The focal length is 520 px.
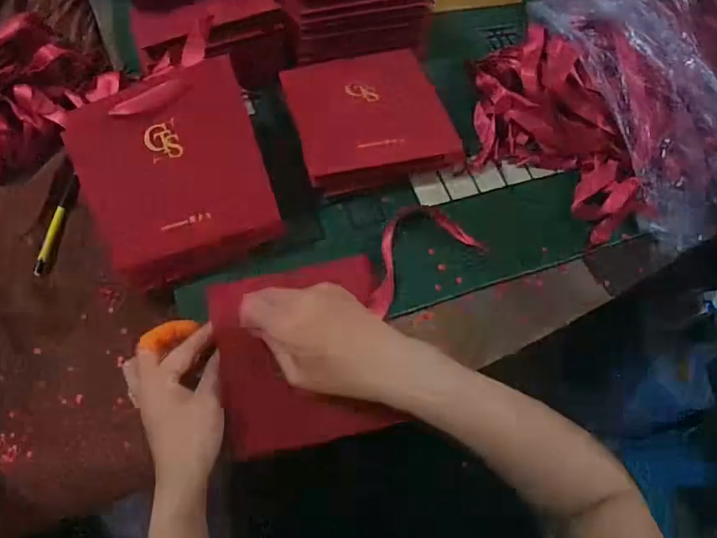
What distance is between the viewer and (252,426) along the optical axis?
361mm

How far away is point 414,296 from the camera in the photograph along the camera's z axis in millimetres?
427

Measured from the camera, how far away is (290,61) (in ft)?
1.620

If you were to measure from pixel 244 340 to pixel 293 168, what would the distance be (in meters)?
0.168

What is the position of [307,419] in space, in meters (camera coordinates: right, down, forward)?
(-0.036, 0.110, 0.368)

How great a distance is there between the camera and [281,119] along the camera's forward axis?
1.544 ft

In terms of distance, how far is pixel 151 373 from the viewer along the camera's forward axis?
0.350m

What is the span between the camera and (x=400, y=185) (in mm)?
470

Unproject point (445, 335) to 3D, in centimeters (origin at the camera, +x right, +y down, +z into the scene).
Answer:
(7.3, 5.3, 41.9)

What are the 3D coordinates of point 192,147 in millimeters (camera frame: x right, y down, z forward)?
(-127, -98, 384)

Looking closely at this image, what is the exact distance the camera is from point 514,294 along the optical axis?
43.8cm

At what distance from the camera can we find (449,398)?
33.6 cm

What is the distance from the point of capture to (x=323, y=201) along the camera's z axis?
0.450 m
